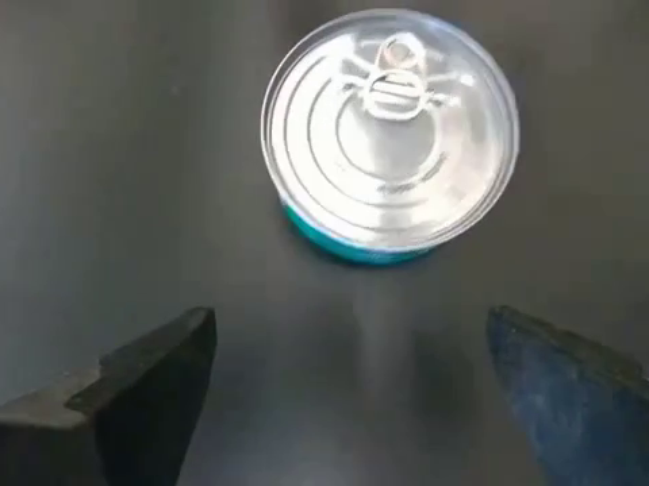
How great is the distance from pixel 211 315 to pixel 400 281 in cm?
8.6

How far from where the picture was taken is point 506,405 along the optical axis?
0.533 feet

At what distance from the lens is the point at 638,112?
18.3 cm

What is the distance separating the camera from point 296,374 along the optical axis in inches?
6.38

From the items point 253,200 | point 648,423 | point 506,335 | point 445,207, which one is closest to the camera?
point 648,423

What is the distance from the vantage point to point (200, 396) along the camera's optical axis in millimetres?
95

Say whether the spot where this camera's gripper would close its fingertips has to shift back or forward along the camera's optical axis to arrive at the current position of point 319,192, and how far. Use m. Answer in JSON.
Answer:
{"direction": "forward", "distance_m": 0.030}

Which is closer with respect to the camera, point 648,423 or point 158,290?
point 648,423

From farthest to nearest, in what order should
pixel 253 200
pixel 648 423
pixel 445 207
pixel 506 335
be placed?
pixel 253 200 → pixel 445 207 → pixel 506 335 → pixel 648 423

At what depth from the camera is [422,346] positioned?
16.5 centimetres

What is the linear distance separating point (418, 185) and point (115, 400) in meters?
0.109

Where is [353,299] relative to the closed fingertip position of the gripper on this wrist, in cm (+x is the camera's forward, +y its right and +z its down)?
(5.8, 0.4, 0.1)

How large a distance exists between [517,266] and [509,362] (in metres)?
0.084

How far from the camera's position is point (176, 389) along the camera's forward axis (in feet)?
0.265

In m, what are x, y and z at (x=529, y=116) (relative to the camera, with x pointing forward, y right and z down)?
(0.182, 0.084, -0.052)

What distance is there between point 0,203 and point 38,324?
0.170 feet

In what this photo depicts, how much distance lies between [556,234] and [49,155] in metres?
0.205

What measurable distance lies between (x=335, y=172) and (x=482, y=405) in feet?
0.333

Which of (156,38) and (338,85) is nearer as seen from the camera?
(338,85)

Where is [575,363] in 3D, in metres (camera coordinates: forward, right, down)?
(0.076, 0.043, 0.021)

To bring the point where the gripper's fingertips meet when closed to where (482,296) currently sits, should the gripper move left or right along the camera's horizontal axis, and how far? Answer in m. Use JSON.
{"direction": "right", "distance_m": 0.053}

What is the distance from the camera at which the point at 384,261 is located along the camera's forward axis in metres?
0.163

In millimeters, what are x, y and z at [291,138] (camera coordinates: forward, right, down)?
(143, -11, -34)

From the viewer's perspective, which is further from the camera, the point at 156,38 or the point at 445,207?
the point at 156,38

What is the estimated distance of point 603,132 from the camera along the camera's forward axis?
0.594 ft

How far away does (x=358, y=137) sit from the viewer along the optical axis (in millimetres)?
145

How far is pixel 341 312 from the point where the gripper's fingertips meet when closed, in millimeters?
57
